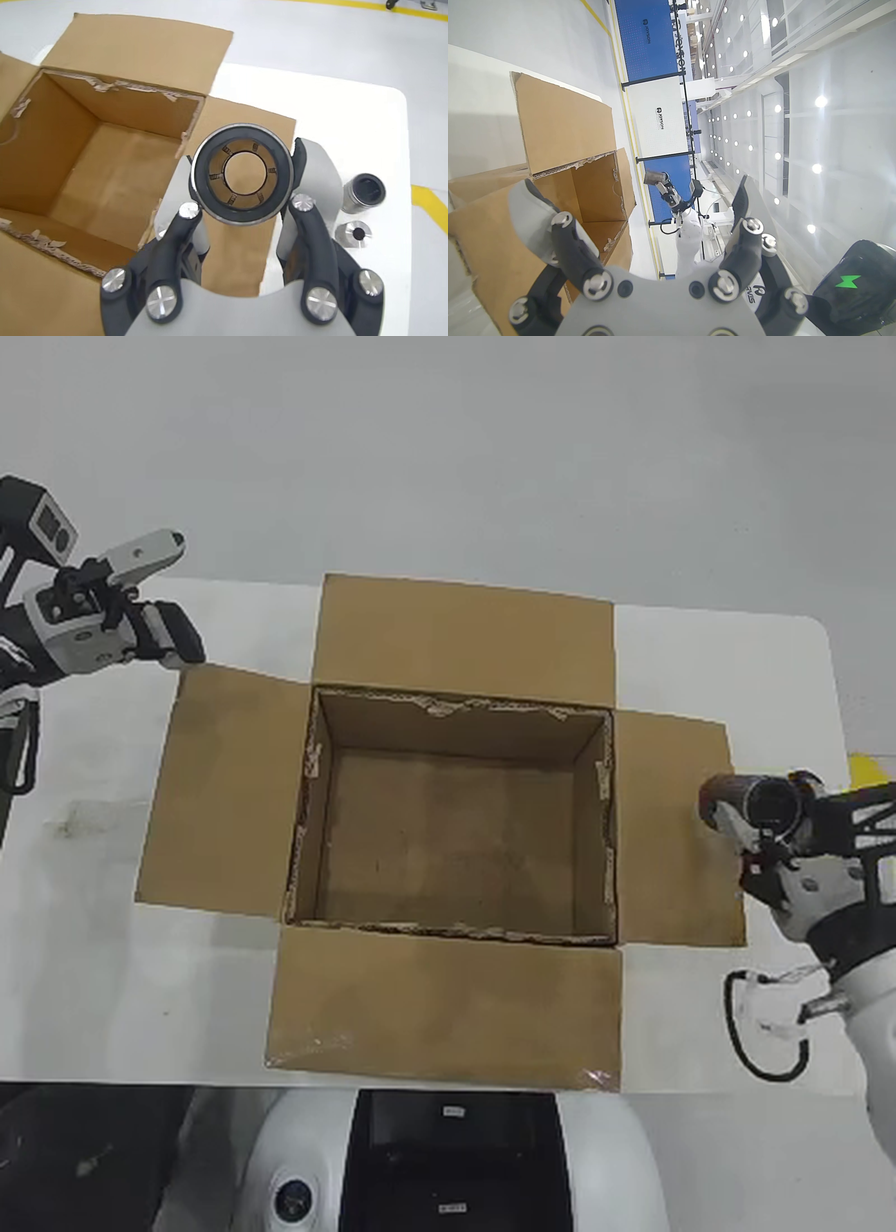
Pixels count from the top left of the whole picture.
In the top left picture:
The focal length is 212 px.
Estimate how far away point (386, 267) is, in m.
0.322
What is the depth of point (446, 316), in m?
0.728
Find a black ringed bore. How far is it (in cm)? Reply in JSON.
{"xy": [243, 205], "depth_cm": 10.0}
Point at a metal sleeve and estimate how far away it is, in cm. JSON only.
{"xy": [207, 172], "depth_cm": 10.2}
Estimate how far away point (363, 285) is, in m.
0.067
